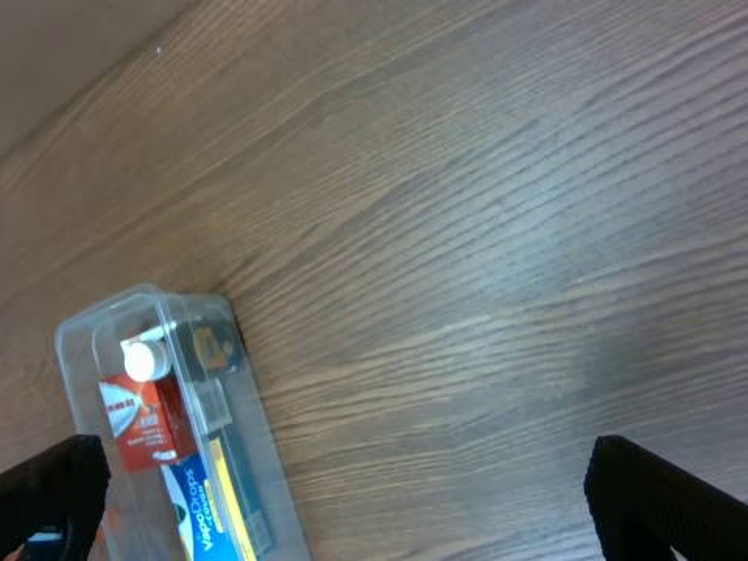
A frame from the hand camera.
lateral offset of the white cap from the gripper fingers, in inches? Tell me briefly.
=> Estimate: 6.6 inches to the left.
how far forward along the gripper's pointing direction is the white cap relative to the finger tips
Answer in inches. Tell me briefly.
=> Estimated 11.6 inches.
